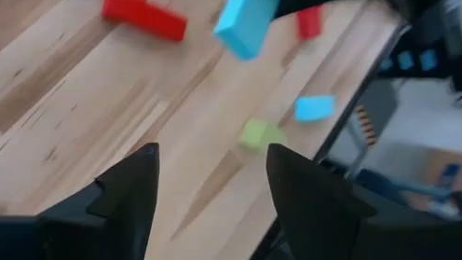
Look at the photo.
Need the red block at (128, 8)'s length.
A. 7.5cm
B. 2.2cm
C. 4.0cm
D. 13.8cm
A. 7.5cm
What gripper opening do I need for the red block at (128, 8)? I need it in centimeters.
2.3cm
For this image, determine the depth of the red bar at (310, 20).
A. 37.9cm
B. 21.5cm
A. 37.9cm
Can you tell how far the red block at (128, 8) is from the camera?
A. 25.3cm
B. 107.8cm
C. 52.2cm
A. 25.3cm
